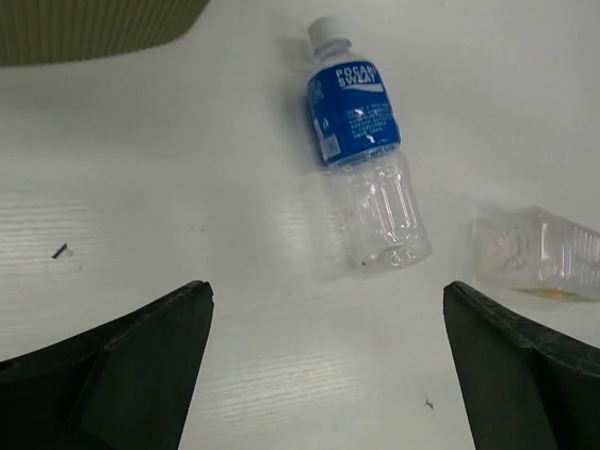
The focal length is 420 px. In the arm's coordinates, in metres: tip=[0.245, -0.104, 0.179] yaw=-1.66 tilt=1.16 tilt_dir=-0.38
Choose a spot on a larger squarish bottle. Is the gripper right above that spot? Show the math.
Larger squarish bottle: at (548, 255)
Going straight down, the gripper lands at: (201, 299)
Offset right in the image ≈ 0.305 m
Offset up in the image ≈ 0.043 m
Image right, in the arm's axes = (cos(yaw), sin(yaw)) = (cos(-1.66), sin(-1.66)) = (-0.089, -0.996)
Image up, in the arm's axes = (-sin(yaw), cos(yaw)) = (0.996, -0.089)
Move = offset right · image right + offset up · image up = 0.305 · (-0.089, -0.996) + 0.043 · (0.996, -0.089) = (0.016, -0.308) m
Target = tip + move = (0.245, -0.104) + (0.016, -0.308) = (0.261, -0.412) m
Distance to move = √(0.016² + (-0.308)²) = 0.308 m
Lined up (within 0.02 m)? 0.308 ≥ 0.02, so no
